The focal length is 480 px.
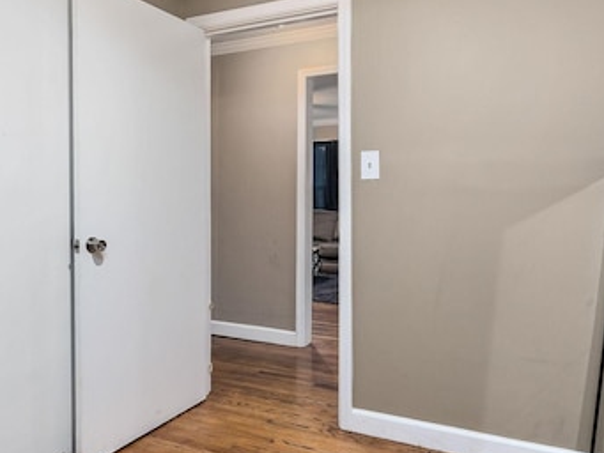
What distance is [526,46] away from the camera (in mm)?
2070

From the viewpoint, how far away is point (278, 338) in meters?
3.86

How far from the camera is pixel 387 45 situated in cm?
229

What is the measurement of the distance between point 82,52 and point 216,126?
2.04 m

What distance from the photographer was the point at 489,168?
215 cm

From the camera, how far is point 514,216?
2.12 m

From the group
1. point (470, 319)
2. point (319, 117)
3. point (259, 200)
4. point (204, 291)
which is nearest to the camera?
point (470, 319)

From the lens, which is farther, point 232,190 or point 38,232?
point 232,190

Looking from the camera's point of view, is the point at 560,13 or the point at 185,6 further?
the point at 185,6

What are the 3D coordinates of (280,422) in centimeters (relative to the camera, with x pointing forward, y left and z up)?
(253, 12, -102)

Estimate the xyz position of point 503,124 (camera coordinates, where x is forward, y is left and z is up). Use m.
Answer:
(2.12, -0.87, 0.45)

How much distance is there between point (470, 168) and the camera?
2184 millimetres

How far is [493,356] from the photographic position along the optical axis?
217 cm

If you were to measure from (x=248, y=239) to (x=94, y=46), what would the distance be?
217cm

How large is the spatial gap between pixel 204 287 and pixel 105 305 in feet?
2.28

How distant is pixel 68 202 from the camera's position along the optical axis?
6.56ft

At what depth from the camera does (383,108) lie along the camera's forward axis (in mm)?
2320

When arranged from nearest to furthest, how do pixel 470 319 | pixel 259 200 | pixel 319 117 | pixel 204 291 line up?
1. pixel 470 319
2. pixel 204 291
3. pixel 259 200
4. pixel 319 117

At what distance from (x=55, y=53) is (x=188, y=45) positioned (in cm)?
78

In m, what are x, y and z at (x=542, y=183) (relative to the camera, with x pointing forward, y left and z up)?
(2.07, -1.01, 0.19)

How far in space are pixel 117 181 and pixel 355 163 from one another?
44.7 inches

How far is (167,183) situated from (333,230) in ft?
15.2

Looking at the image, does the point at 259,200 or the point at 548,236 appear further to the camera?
the point at 259,200
